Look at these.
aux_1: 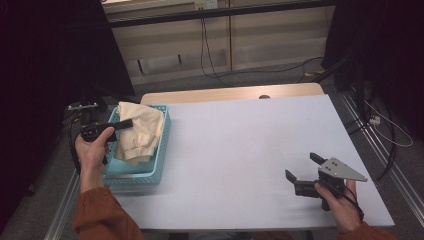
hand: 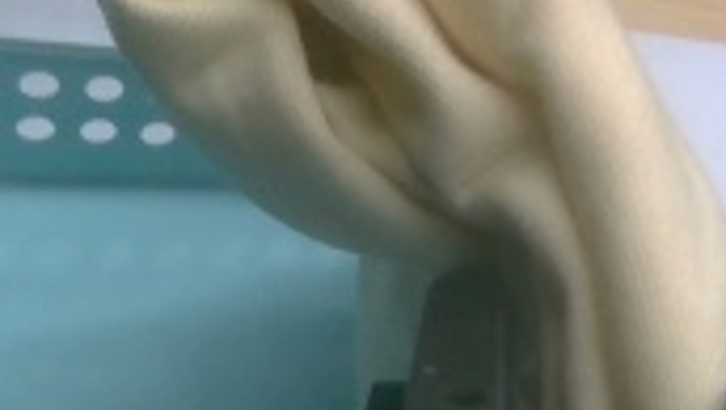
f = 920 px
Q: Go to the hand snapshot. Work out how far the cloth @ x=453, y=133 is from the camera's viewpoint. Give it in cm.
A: Seen from the camera, the cloth @ x=453, y=133 lies at a depth of 9.2cm.
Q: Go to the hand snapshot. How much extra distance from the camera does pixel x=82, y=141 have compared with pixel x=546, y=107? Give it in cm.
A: Compared with pixel x=546, y=107, pixel x=82, y=141 is farther from the lens by 16.7cm.
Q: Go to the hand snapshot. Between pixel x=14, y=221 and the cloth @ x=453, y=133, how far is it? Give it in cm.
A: The 3D distance between the cloth @ x=453, y=133 and pixel x=14, y=221 comes to 19.1cm.
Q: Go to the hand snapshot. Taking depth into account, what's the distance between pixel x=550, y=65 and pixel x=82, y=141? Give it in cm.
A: distance from pixel x=550, y=65 to pixel x=82, y=141 is roughly 19.1cm
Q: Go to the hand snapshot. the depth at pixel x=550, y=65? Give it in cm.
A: Pixel x=550, y=65 has a depth from the camera of 8.7cm.
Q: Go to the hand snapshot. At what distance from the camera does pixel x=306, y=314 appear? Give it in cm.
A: The camera is separated from pixel x=306, y=314 by 26.6cm.
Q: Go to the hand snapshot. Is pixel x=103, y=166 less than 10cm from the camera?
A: no
